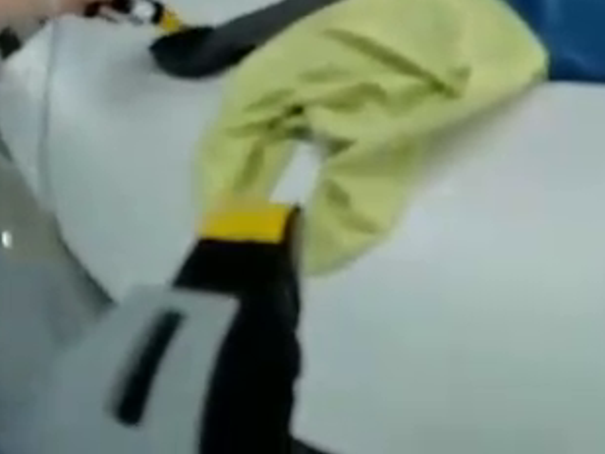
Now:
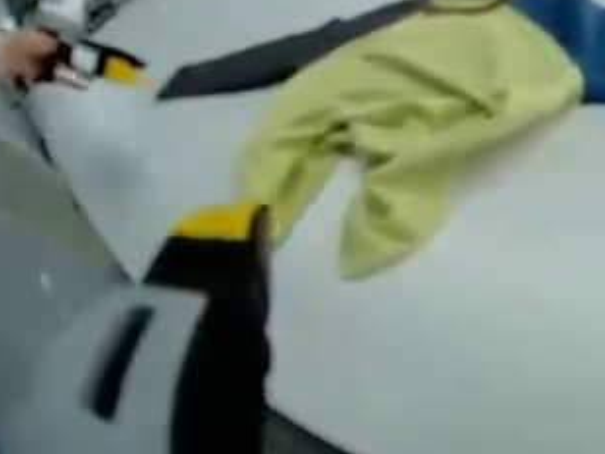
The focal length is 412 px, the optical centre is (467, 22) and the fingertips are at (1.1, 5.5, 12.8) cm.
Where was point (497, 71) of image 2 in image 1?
[458, 47]
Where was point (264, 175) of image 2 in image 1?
[221, 165]
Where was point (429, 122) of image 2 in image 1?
[388, 103]
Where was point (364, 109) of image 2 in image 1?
[321, 90]
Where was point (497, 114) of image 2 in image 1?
[459, 94]
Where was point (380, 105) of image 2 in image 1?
[337, 85]
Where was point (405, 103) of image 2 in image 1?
[363, 82]
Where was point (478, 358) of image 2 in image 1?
[451, 352]
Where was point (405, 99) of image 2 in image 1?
[363, 78]
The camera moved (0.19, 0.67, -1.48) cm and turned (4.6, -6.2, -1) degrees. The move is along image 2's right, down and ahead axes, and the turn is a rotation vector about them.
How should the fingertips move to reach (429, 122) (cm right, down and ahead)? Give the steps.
Same point in image 1: (388, 103)
Lens distortion: too large to triangulate
Depth ≈ 33.1 cm
Right of the camera ≈ -3.2 cm
Down from the camera ≈ 8.3 cm
From the fingertips = (right, down, depth) - fingertips = (-3.2, 8.3, 33.1) - (1.1, 5.5, 12.8) = (-4.3, 2.8, 20.3) cm
Is that point where the fingertips would close? no
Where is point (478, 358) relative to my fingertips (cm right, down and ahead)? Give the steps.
Same point in image 1: (451, 352)
Lens distortion: noticeable, but triangulation still works here
Without the rotation = (451, 352) rotated by (-4.6, 6.2, 1) degrees = (490, 411)
Disparity in y = 411 - 358 = 53 px
Pixels from centre = 411 - 22 = 389 px
Depth = (focal length × move down - pixels from centre × move ahead) / disparity = (412 × 0.67 - 389 × (-1.48)) / 53 = (276.04 - (-575.72)) / 53 = 851.76 / 53 = 16.1 cm
Right of the camera ≈ 0.6 cm
Down from the camera ≈ 17.4 cm
From the fingertips = (right, down, depth) - fingertips = (0.6, 17.4, 16.1) - (1.1, 5.5, 12.8) = (-0.5, 11.9, 3.3) cm
Is that point where the fingertips would close? no
